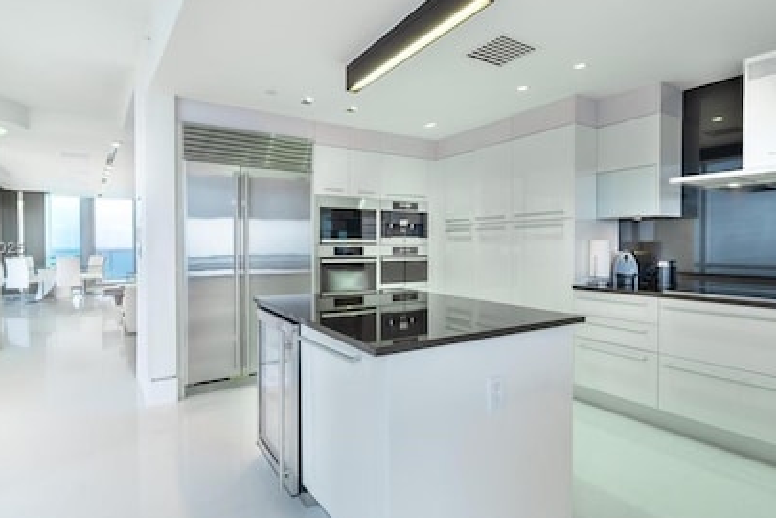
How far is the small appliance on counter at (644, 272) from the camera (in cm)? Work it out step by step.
Endpoints: (644, 249), (650, 290)
Physical size ≈ 35.9 cm
Size in the image = √((650 - 644)² + (290 - 249)²) = 41 px
Focal length ≈ 440 px
Depth = focal length · physical size / size in the image = 440 · 35.9 / 41 = 385.3 cm
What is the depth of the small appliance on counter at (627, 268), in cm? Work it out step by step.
Endpoints: (626, 250), (626, 290)
Physical size ≈ 32.8 cm
Size in the image = 290 - 250 = 40 px
Depth = focal length · physical size / size in the image = 440 · 32.8 / 40 = 360.8 cm
